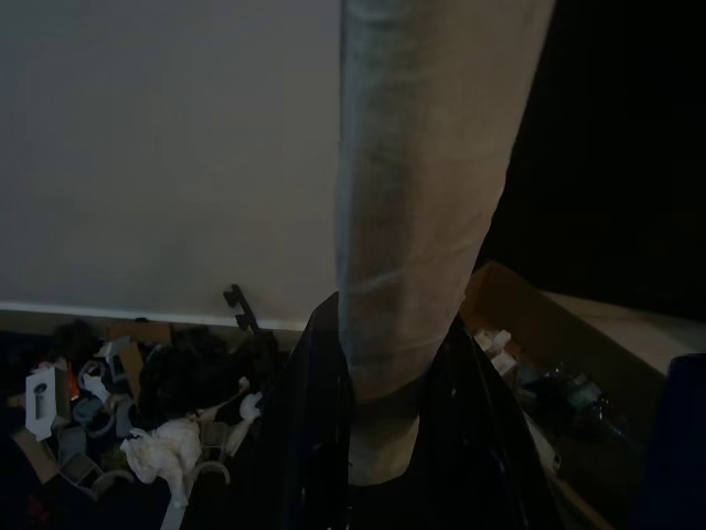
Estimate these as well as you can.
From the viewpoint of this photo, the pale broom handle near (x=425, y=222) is 2.3 in away.
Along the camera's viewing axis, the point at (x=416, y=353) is 2.8 in out.
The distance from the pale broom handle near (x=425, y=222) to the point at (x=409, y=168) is 0.3 in.
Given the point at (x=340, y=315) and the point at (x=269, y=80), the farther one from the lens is the point at (x=269, y=80).
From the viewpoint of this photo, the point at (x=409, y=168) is 2.2 in away.
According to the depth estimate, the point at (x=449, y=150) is 2.2 in from the camera.
